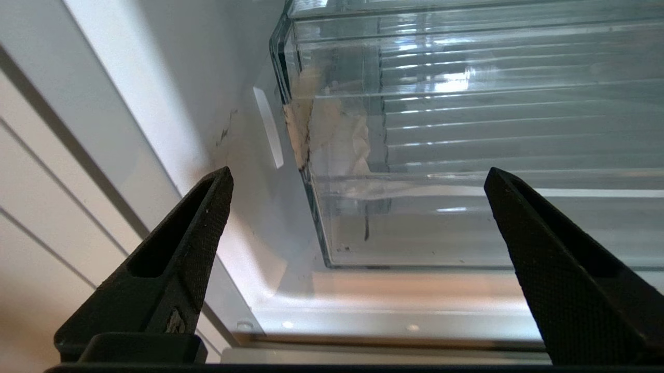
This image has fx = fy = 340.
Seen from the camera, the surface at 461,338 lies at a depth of 8.3 in.
